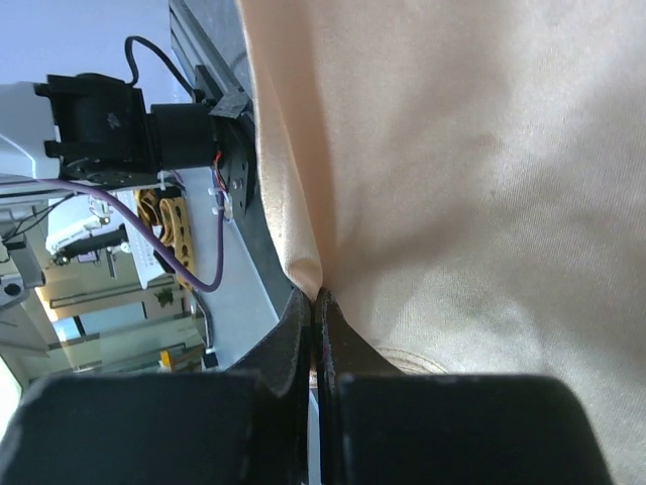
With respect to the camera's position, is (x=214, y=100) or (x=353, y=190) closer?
(x=353, y=190)

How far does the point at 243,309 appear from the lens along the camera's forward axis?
17.97 inches

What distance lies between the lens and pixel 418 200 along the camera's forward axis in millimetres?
158

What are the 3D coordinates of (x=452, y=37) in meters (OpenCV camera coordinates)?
(0.044, -0.069, 0.131)

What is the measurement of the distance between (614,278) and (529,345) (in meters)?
0.037

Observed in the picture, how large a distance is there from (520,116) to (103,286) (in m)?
5.891

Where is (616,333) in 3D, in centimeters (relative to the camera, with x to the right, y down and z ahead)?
(7.5, 2.3, 9.9)

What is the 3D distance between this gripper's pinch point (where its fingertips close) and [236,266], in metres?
0.312

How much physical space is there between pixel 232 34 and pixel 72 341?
579.2 cm

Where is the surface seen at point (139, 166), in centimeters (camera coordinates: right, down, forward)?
(-16.0, -6.8, 34.6)

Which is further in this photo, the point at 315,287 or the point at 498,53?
the point at 315,287

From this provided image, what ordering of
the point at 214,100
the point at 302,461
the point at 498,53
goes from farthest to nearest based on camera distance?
the point at 214,100 > the point at 498,53 > the point at 302,461

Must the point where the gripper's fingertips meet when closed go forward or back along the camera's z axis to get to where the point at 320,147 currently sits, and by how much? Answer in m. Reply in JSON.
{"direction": "forward", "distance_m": 0.037}

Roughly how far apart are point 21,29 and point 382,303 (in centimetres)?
63.6

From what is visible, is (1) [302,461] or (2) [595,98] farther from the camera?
(2) [595,98]

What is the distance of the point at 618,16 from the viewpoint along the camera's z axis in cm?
8.8

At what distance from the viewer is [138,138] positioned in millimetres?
341

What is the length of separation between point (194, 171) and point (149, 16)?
23.5cm

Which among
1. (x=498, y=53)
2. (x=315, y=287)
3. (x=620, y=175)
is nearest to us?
(x=620, y=175)

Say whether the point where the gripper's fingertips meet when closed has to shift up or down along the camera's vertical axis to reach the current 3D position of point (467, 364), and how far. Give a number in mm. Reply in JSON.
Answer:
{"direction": "down", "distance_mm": 26}

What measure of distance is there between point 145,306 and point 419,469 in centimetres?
612.5

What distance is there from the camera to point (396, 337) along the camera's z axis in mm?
183

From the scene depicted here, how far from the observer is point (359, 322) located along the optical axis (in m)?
0.191

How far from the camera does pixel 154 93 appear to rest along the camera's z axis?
654 mm

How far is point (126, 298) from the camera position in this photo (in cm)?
544.1

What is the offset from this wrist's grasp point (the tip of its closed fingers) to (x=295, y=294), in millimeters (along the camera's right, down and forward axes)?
(-7, -3, -11)

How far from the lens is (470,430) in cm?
3.2
